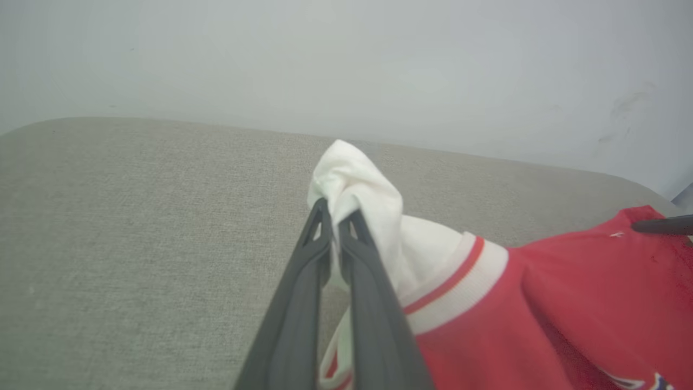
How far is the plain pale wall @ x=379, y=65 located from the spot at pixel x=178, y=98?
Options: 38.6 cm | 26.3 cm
38.6 cm
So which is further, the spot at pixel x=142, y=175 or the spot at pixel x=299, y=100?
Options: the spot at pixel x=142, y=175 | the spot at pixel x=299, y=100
the spot at pixel x=299, y=100
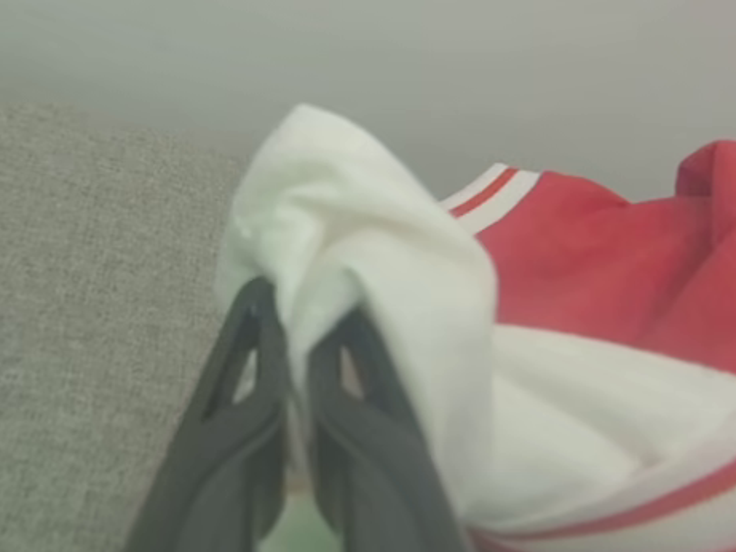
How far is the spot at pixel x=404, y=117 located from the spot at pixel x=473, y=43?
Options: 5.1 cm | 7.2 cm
5.1 cm
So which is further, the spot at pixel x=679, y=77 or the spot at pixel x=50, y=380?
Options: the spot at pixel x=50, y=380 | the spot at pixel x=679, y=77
the spot at pixel x=679, y=77
